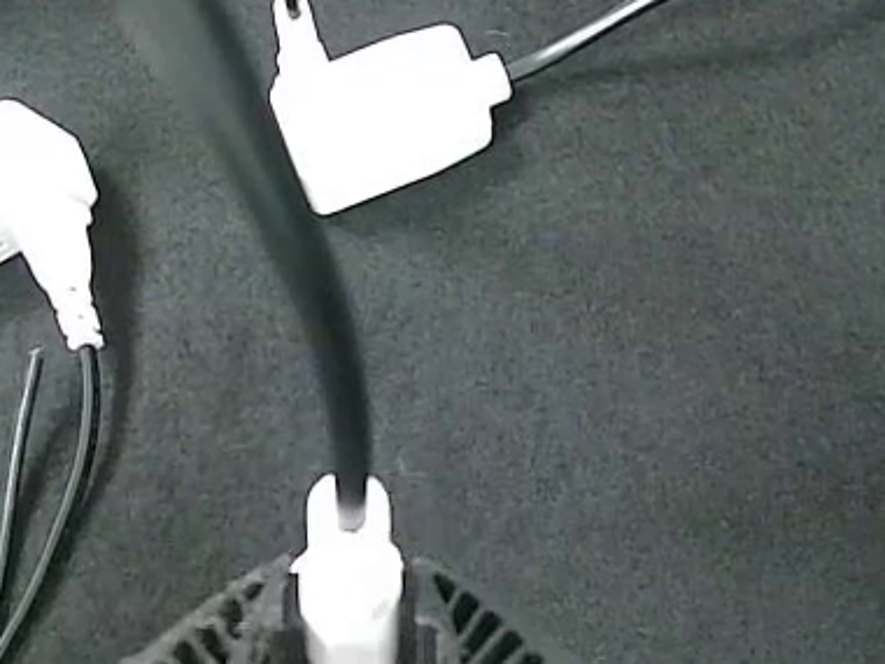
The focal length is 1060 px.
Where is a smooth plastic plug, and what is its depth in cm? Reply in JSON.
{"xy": [350, 571], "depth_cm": 12.3}
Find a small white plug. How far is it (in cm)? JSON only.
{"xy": [390, 112], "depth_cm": 25.1}
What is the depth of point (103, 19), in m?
0.295
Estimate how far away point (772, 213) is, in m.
0.250
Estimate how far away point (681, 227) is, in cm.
25.3
